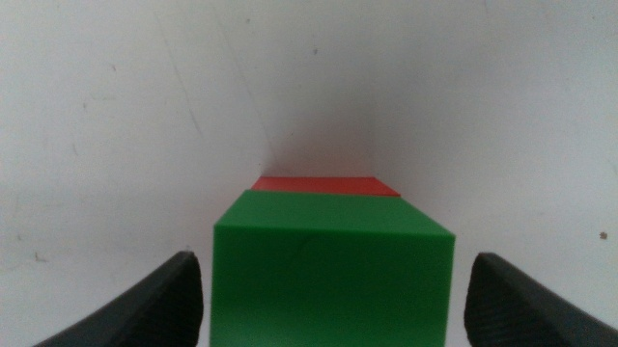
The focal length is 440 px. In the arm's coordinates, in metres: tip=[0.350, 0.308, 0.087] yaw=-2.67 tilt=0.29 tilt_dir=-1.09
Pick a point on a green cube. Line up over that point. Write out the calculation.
Green cube: pixel (331, 275)
Spot straight below the gripper: (333, 288)
Gap right in the image ≈ -0.001 m
Gap up in the image ≈ 0.009 m
Image right, in the arm's axes = (cos(yaw), sin(yaw)) = (cos(-2.67), sin(-2.67)) = (-0.891, -0.454)
Image up, in the arm's axes = (-sin(yaw), cos(yaw)) = (0.454, -0.891)
Move = gap right × image right + gap up × image up = -0.001 × (-0.891, -0.454) + 0.009 × (0.454, -0.891) = (0.005, -0.008) m
Target = tip + move = (0.350, 0.308) + (0.005, -0.008) = (0.355, 0.300) m
Distance to move = √(0.005² + (-0.008)²) = 0.009 m
Lined up before moving (within 0.02 m)? 0.009 < 0.02, so yes
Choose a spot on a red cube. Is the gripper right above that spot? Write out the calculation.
Red cube: pixel (326, 185)
Spot straight below the gripper: (333, 288)
Gap right in the image ≈ 0.001 m
Gap up in the image ≈ 0.023 m
Image right, in the arm's axes = (cos(yaw), sin(yaw)) = (cos(-2.67), sin(-2.67)) = (-0.891, -0.454)
Image up, in the arm's axes = (-sin(yaw), cos(yaw)) = (0.454, -0.891)
Move = gap right × image right + gap up × image up = 0.001 × (-0.891, -0.454) + 0.023 × (0.454, -0.891) = (0.010, -0.021) m
Target = tip + move = (0.350, 0.308) + (0.010, -0.021) = (0.360, 0.287) m
Distance to move = √(0.010² + (-0.021)²) = 0.023 m
Lined up (within 0.02 m)? 0.023 ≥ 0.02, so no
